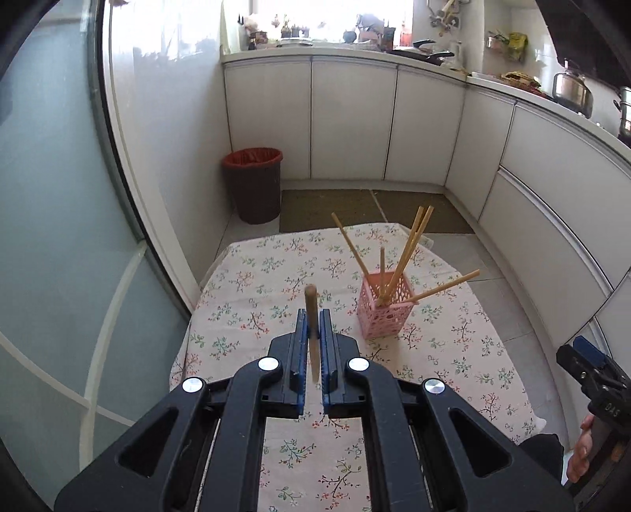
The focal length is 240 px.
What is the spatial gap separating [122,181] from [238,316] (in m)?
0.316

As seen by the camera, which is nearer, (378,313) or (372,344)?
(378,313)

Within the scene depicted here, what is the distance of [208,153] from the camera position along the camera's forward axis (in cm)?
80.6

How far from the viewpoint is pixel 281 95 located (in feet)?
3.031

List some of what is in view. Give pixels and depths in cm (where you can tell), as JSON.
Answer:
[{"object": "pink holder", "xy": [384, 311], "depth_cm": 34.9}, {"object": "bamboo chopstick", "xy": [310, 311]}]

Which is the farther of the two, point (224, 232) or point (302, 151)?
point (302, 151)

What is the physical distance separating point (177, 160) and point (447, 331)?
80.1 centimetres

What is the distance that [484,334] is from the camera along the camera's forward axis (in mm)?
394

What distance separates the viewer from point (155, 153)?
459 mm

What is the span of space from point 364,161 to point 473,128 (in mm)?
623

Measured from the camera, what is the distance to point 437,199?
1.303 m

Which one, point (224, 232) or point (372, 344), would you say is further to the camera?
point (224, 232)

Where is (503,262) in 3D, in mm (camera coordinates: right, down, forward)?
(848, 25, 859)

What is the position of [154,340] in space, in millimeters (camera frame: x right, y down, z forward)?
(-264, 136, 320)

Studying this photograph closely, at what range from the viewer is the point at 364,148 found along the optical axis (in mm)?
1135

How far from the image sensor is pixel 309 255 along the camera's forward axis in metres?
0.556

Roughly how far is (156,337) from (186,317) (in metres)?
0.118

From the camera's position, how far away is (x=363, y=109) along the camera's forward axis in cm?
98.5
